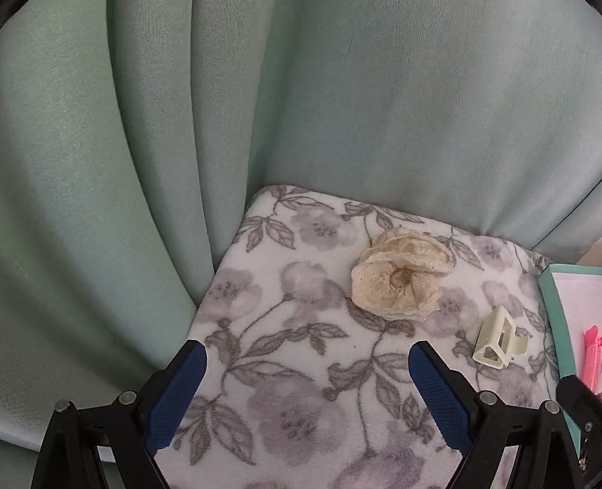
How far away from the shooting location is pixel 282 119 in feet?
0.84

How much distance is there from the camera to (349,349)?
0.20 m

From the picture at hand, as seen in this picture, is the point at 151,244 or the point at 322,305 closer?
the point at 151,244

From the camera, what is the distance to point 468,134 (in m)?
0.21

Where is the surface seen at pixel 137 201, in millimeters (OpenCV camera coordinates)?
(-89, -26, 122)

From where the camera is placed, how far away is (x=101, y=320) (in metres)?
0.13

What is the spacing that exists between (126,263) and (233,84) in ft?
0.46

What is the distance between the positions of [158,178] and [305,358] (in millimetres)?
165

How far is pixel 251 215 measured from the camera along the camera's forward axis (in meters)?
0.30

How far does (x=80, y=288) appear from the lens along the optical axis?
0.342 ft

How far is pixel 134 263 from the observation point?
126mm

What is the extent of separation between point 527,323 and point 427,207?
0.625 ft

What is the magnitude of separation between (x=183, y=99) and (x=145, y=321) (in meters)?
0.14

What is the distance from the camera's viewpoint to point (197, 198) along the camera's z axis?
0.613 ft

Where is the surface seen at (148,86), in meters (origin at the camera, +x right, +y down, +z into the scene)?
(-0.079, -0.085, 0.101)

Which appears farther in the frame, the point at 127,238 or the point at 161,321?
the point at 161,321

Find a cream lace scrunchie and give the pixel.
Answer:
[401, 272]

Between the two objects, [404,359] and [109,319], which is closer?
[109,319]
